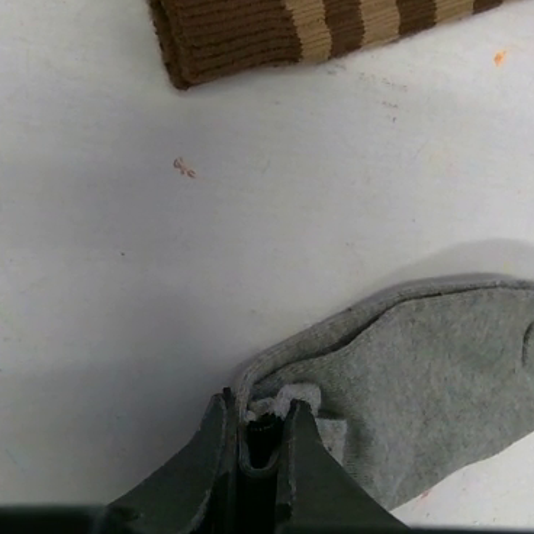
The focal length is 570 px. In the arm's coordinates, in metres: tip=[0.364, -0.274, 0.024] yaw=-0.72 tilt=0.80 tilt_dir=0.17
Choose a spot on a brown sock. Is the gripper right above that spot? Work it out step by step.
Brown sock: pixel (215, 34)
Spot straight below the gripper: (245, 394)
Error right in the image ≈ -0.014 m
Error up in the image ≈ 0.087 m
Image right, in the arm's axes = (cos(yaw), sin(yaw)) = (cos(-0.72), sin(-0.72)) = (0.752, -0.659)
Image up, in the arm's axes = (-sin(yaw), cos(yaw)) = (0.659, 0.752)
Move = error right × image right + error up × image up = -0.014 × (0.752, -0.659) + 0.087 × (0.659, 0.752) = (0.047, 0.075) m
Goal = tip + move = (0.364, -0.274) + (0.047, 0.075) = (0.411, -0.199) m
Length of the move = √(0.047² + 0.075²) = 0.089 m
Lined up (within 0.02 m)? 0.089 ≥ 0.02, so no
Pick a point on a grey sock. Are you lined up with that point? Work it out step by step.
Grey sock: pixel (441, 372)
Spot straight below the gripper: (245, 394)
Error right in the image ≈ 0.067 m
Error up in the image ≈ -0.002 m
Image right, in the arm's axes = (cos(yaw), sin(yaw)) = (cos(-0.72), sin(-0.72)) = (0.752, -0.659)
Image up, in the arm's axes = (-sin(yaw), cos(yaw)) = (0.659, 0.752)
Move = error right × image right + error up × image up = 0.067 × (0.752, -0.659) + (-0.002) × (0.659, 0.752) = (0.049, -0.046) m
Goal = tip + move = (0.364, -0.274) + (0.049, -0.046) = (0.413, -0.320) m
Length of the move = √(0.049² + (-0.046)²) = 0.067 m
Lined up (within 0.02 m)? 0.067 ≥ 0.02, so no
